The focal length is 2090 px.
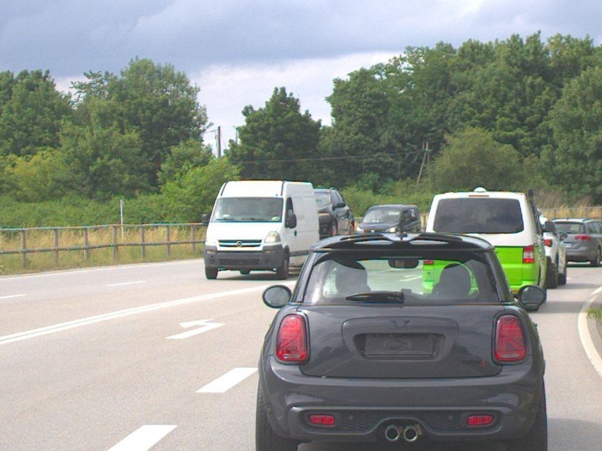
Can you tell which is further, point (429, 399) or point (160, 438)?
point (160, 438)

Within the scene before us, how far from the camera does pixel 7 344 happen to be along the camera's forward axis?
25.1m

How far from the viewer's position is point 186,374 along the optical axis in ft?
66.3

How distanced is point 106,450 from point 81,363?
8.36 meters

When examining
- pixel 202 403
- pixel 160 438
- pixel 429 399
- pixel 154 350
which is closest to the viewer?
pixel 429 399

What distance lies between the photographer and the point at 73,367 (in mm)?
20992

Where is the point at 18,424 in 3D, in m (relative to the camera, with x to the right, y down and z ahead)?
(-2.07, 1.46, 15.34)

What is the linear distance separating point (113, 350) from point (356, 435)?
12.5 meters

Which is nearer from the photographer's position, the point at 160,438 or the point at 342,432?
the point at 342,432

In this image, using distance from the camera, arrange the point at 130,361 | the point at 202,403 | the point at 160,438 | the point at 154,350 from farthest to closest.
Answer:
the point at 154,350, the point at 130,361, the point at 202,403, the point at 160,438

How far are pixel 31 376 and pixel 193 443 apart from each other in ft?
20.8

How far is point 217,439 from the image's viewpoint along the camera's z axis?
47.1 ft

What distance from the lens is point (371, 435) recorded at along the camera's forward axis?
1160 centimetres

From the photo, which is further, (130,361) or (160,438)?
(130,361)

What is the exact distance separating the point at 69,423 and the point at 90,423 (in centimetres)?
16

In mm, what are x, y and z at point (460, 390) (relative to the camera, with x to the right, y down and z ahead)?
(889, 913, 11604)

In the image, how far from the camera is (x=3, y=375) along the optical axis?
1993 cm

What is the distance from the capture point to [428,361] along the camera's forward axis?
38.3ft

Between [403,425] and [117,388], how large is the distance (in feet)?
24.1

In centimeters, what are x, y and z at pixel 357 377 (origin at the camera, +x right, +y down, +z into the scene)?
(31, 85, 1165)

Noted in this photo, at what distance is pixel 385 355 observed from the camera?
1169cm

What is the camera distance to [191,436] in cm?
1451

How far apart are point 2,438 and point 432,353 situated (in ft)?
12.8
